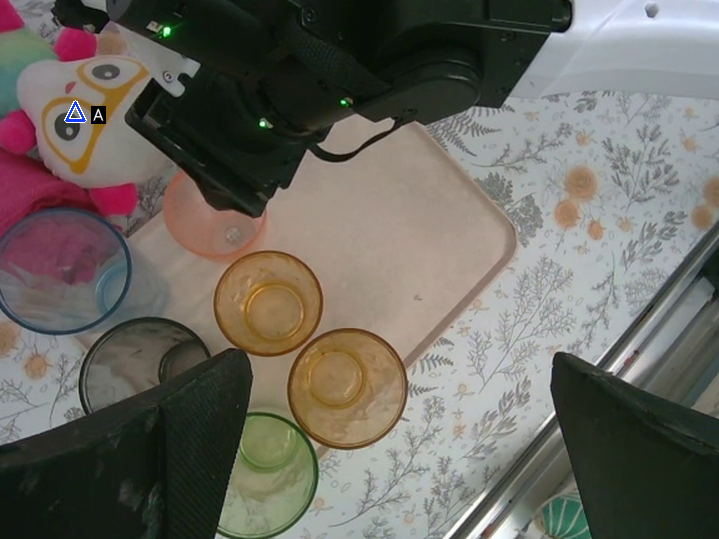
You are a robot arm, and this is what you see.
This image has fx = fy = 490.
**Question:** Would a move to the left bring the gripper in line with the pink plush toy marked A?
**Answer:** Yes.

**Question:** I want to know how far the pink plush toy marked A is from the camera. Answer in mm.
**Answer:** 380

